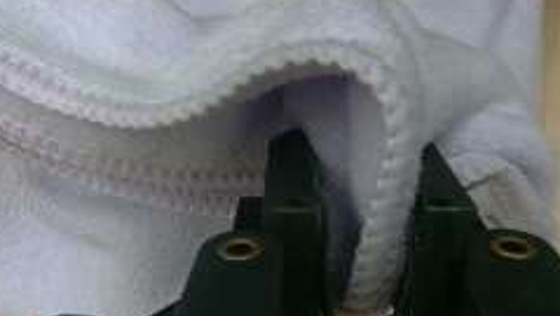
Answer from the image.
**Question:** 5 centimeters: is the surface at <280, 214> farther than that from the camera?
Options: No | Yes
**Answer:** Yes

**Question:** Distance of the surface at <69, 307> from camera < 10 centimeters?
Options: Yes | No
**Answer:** No

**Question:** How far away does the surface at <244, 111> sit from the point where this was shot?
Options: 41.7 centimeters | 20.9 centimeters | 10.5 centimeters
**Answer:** 10.5 centimeters

